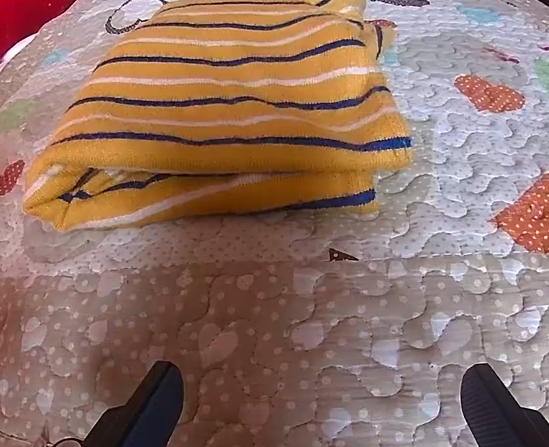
Query: I wonder if the quilt at pixel [461, 316] is further away from the camera than the spot at [453, 390].
Result: yep
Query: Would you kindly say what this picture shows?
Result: The picture shows a folded, striped yellow cloth resting on a patterned quilted cover, with two dark gripper tips in the foreground.
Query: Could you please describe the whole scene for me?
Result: A folded yellow cloth with dark blue and white stripes lies on a quilted cover. The cover has a pale upper area with colourful patches and a beige-brown border with white dots and hearts. Two dark gripper tips reach in from the bottom corners of the picture.
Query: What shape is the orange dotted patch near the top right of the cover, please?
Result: It is shaped like a heart.
